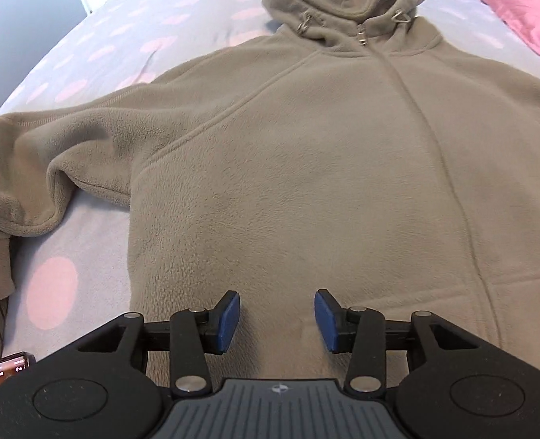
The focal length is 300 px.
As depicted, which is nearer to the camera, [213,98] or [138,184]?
[138,184]

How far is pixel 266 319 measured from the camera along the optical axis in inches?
6.13

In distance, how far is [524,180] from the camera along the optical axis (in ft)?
0.60

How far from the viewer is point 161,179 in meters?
0.21

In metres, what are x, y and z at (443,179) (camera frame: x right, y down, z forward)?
(0.126, -0.030, 0.191)

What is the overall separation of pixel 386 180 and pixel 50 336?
293mm

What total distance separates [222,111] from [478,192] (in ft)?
0.72

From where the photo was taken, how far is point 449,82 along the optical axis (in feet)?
0.83

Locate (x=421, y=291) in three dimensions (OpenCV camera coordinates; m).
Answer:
(0.087, 0.041, 0.152)

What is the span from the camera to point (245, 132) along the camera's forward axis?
227mm

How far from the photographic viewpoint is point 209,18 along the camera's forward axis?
0.48m

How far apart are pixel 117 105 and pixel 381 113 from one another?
0.27m

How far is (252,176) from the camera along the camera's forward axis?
0.20 metres

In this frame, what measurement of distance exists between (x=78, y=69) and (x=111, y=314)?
0.54 m

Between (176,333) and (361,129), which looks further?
(361,129)

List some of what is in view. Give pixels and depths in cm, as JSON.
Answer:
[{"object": "olive fleece jacket", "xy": [317, 167], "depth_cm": 20.4}, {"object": "polka-dot bedsheet", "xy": [58, 263], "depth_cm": 22.1}]

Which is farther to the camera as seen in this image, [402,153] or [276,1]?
[276,1]

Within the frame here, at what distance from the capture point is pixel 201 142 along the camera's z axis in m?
0.22
